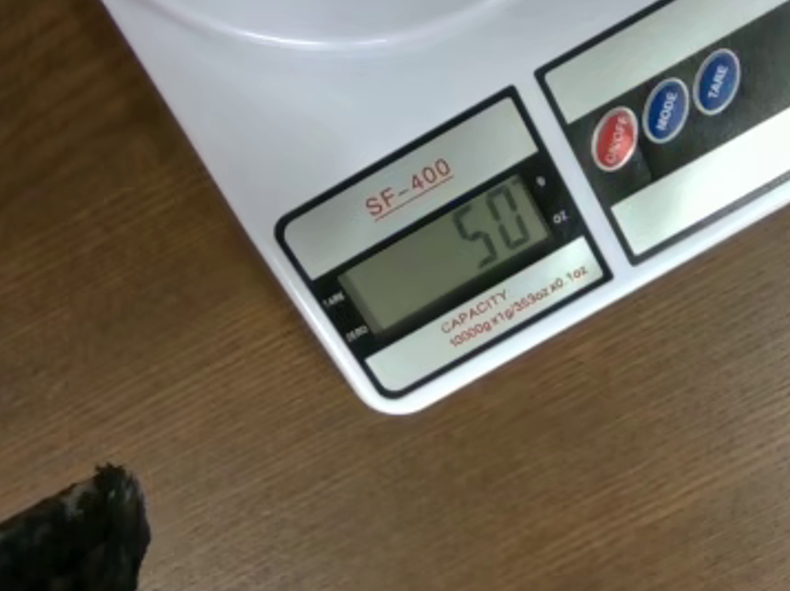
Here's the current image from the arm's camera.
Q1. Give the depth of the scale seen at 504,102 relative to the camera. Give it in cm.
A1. 17.2 cm

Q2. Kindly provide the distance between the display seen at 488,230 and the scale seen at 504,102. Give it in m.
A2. 0.032 m

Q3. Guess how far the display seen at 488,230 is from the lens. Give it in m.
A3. 0.180 m

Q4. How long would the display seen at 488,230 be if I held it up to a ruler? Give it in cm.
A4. 5.2 cm

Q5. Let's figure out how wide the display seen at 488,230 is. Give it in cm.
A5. 1.7 cm

